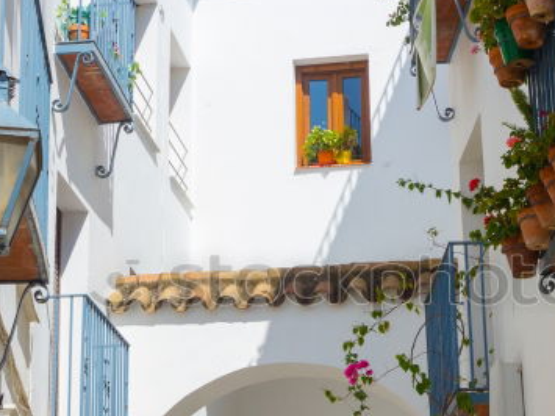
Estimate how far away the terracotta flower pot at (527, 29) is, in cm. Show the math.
Edge pixels: (515, 2), (537, 49)
True span ≈ 24.3 cm
Apparent span = sqrt((537 - 515)^2 + (49 - 2)^2) = 52 px
Focal length ≈ 1670 px
Depth = focal length * true span / apparent span = 1670 * 24.3 / 52 = 780.4 cm
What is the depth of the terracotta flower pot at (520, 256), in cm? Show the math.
Edge pixels: (513, 235), (531, 278)
True span ≈ 22.5 cm
Apparent span = sqrt((531 - 513)^2 + (278 - 235)^2) = 47 px
Depth = focal length * true span / apparent span = 1670 * 22.5 / 47 = 799.5 cm
